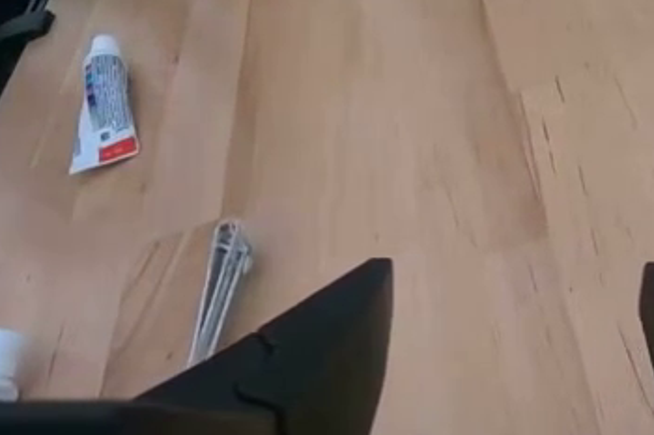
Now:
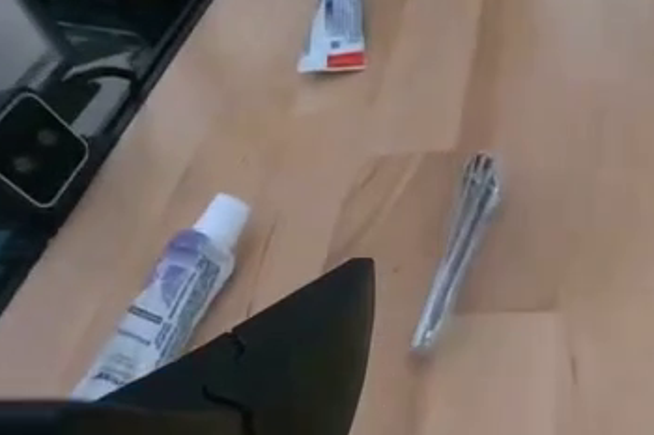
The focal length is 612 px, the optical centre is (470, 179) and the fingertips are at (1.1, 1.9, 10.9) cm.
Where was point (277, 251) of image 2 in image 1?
[64, 360]
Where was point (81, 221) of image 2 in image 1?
out of view
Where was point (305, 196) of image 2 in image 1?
[86, 300]
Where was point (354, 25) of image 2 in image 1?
[120, 112]
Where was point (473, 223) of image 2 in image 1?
[224, 291]
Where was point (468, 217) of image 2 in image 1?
[217, 288]
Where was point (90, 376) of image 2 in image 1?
out of view
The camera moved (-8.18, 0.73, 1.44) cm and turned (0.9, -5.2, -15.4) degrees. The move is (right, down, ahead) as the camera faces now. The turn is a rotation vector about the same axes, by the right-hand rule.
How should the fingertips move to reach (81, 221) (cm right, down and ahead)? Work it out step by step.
Same point in image 1: out of view, so can't triangulate
Estimated depth: about 29.1 cm
Right of the camera: about -18.7 cm
Down from the camera: about 2.0 cm
Offset = (right, down, depth) - fingertips = (-18.7, 2.0, 29.1) - (1.1, 1.9, 10.9) = (-19.8, 0.1, 18.2) cm
Between the fingers? no
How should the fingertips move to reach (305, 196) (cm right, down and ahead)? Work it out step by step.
Same point in image 1: (86, 300)
Lens distortion: small
Corrected for the turn = (86, 300) rotated by (-0.9, 5.2, 15.4) degrees = (140, 209)
Shift in x = 140 - 305 = -165 px
Pixels from centre = 140 - 470 = -330 px
Depth = (focal length * move right - pixels from centre * move ahead) / shift = (612 * (-8.18) - (-330) * 1.44) / (-165) = (-5006.16 - (-475.2)) / (-165) = -4530.96 / (-165) = 27.5 cm
Right of the camera = (x - centre x) * depth / focal length = (305 - 470) * 27.5 / 612 = -7.4 cm
Down from the camera = (y - centre y) * depth / focal length = (196 - 179) * 27.5 / 612 = 0.8 cm
Offset = (right, down, depth) - fingertips = (-7.4, 0.8, 27.5) - (1.1, 1.9, 10.9) = (-8.5, -1.1, 16.6) cm
Between the fingers? no
